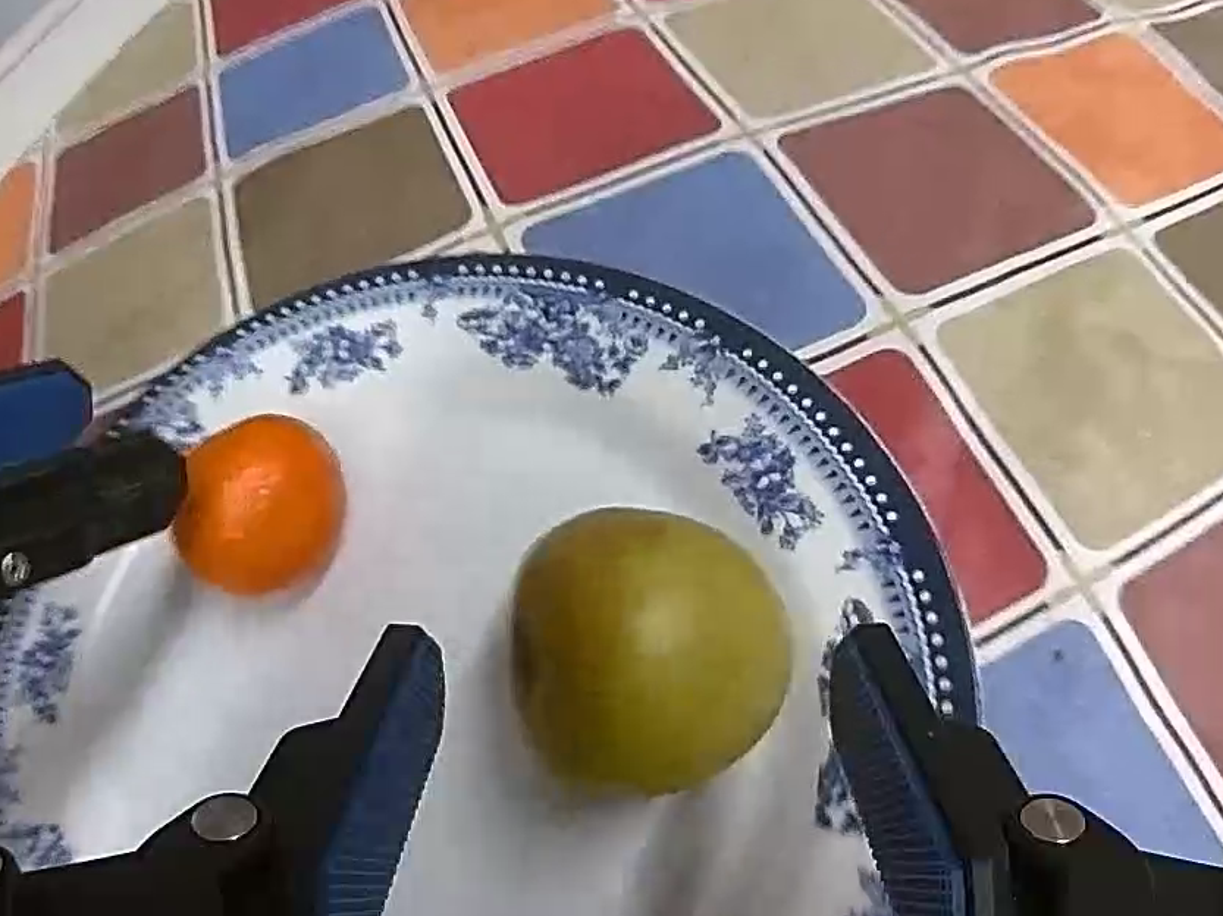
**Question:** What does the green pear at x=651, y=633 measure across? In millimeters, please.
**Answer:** 42

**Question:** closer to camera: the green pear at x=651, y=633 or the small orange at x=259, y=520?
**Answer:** green pear

